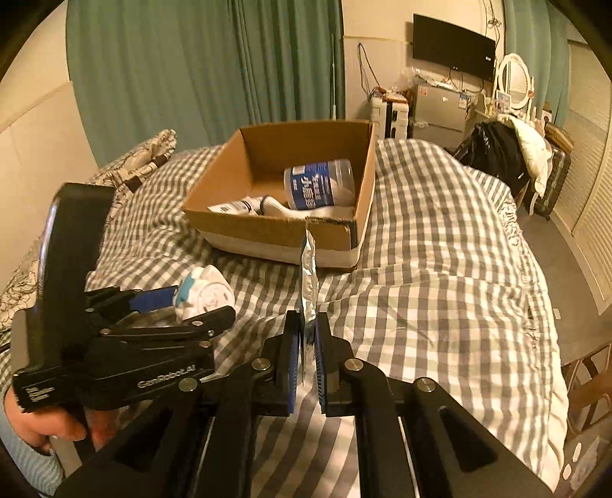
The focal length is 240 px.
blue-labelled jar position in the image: 319,184
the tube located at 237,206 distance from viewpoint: 310 mm
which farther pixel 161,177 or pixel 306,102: pixel 306,102
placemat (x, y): placemat not found
